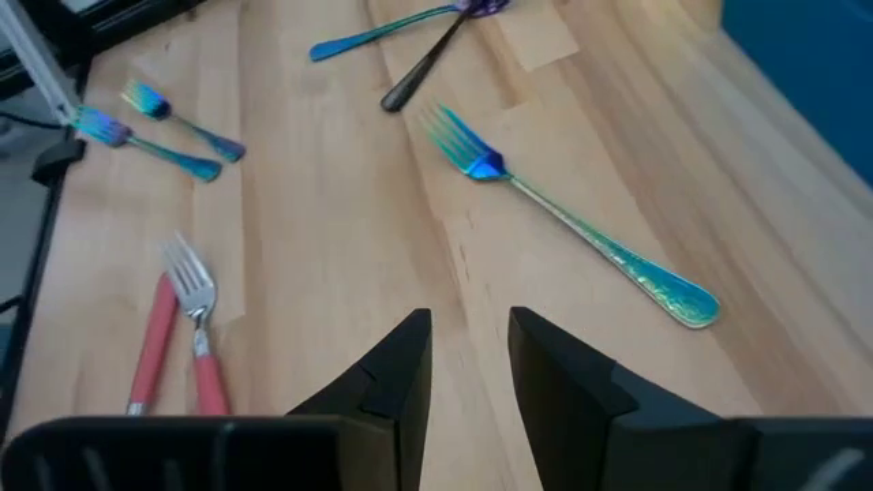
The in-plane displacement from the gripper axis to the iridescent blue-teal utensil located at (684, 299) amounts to 112 millimeters right and 42 millimeters down.
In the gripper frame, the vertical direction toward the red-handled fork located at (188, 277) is down.
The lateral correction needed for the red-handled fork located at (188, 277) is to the left.
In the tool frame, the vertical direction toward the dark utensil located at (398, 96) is up.
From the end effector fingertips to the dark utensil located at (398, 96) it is 265 millimeters.
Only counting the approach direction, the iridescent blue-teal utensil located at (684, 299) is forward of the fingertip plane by 97 millimeters.
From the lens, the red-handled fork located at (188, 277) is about 311 millimeters away.
